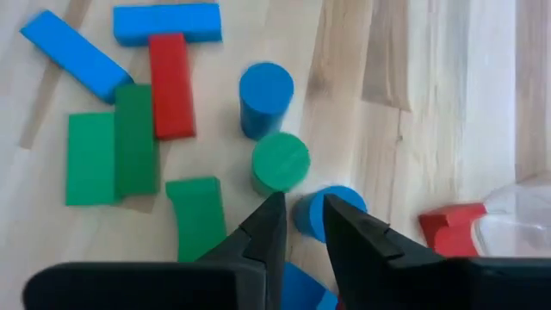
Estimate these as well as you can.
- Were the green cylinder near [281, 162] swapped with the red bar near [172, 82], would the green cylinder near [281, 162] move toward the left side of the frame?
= yes
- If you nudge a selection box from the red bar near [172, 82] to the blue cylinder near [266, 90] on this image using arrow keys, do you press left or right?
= right
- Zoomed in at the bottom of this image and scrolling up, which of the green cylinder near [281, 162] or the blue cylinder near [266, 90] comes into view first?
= the green cylinder
